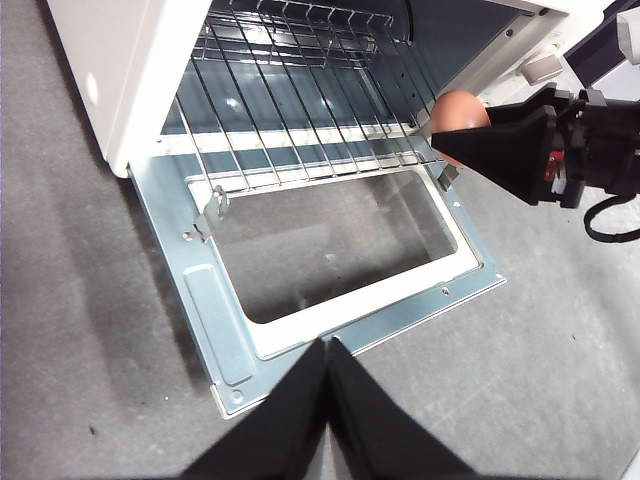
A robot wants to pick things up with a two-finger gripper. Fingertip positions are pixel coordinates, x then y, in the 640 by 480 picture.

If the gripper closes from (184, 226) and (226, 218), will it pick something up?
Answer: Yes

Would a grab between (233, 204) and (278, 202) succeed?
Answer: No

